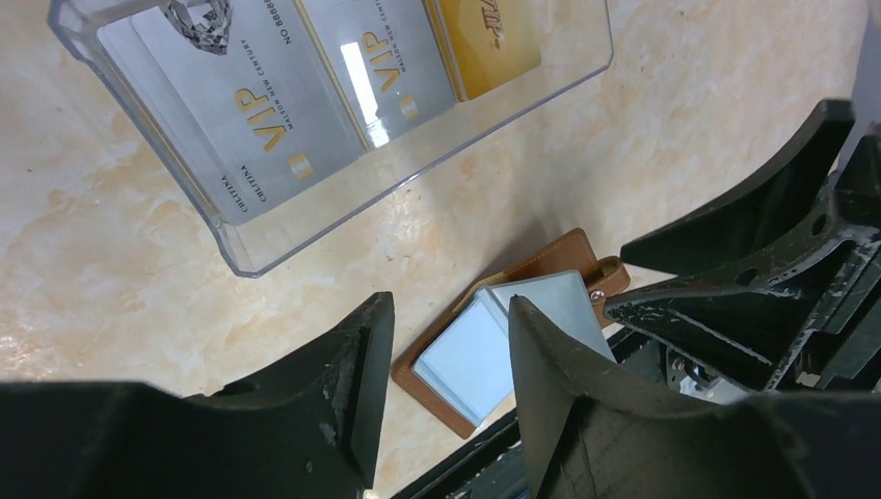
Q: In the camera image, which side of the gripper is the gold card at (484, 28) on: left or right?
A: Right.
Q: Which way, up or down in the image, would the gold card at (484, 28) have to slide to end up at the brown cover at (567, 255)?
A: Down.
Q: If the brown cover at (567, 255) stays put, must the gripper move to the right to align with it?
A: Yep.
